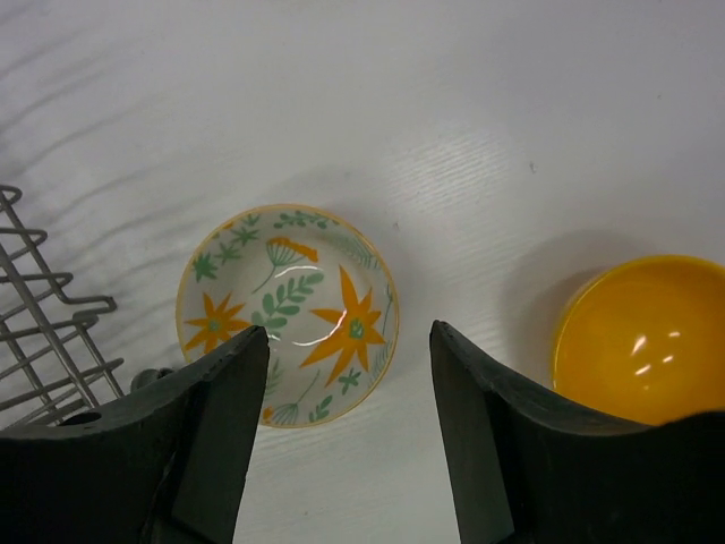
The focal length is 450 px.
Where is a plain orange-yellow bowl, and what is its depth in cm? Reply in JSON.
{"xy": [640, 337], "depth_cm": 26.1}
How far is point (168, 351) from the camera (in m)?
0.299
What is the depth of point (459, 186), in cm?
28.0
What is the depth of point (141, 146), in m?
0.292
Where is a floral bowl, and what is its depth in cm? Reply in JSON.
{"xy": [288, 269], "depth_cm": 28.2}
